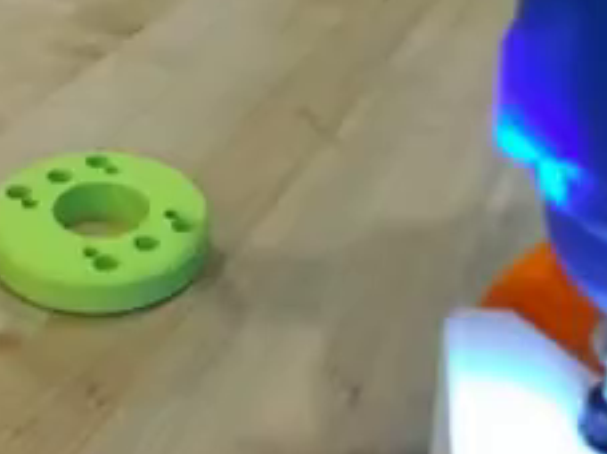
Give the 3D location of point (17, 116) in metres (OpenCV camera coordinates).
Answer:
(-0.142, -0.056, 0.502)

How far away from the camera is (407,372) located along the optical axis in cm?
38.8

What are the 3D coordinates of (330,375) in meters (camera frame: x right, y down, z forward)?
(0.011, 0.058, 0.383)

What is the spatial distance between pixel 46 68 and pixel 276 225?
17.6 centimetres

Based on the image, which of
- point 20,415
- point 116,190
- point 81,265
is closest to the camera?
point 20,415

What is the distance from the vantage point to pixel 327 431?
0.36 m

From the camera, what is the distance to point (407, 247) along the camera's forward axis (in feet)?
1.48

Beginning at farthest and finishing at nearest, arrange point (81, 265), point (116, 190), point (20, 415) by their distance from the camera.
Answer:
1. point (116, 190)
2. point (81, 265)
3. point (20, 415)

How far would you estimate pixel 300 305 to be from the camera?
0.41 meters

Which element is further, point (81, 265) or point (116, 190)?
point (116, 190)

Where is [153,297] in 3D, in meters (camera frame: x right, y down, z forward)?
(-0.059, 0.028, 0.399)

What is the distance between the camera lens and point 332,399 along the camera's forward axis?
1.225ft

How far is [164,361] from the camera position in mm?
381

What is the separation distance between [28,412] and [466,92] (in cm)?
32.7

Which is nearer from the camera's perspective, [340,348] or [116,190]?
[340,348]

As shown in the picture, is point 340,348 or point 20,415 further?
point 340,348

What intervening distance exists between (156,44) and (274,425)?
0.29m

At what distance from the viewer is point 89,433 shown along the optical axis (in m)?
0.35

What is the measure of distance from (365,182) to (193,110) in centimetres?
10.4

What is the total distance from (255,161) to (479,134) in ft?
0.43

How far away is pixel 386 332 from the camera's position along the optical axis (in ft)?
1.33

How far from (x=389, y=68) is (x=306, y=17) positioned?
75 millimetres

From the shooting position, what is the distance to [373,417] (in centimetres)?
36.8
